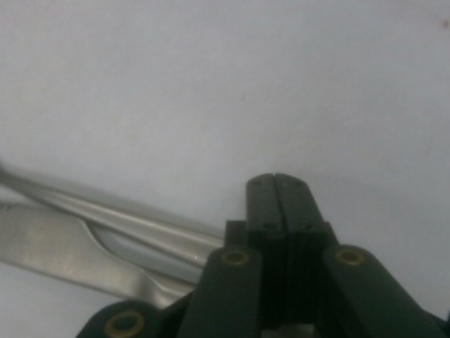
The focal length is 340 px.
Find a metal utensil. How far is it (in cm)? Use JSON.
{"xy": [42, 240], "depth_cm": 11.7}
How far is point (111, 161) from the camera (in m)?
0.118
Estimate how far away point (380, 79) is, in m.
0.113
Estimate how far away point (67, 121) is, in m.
0.121
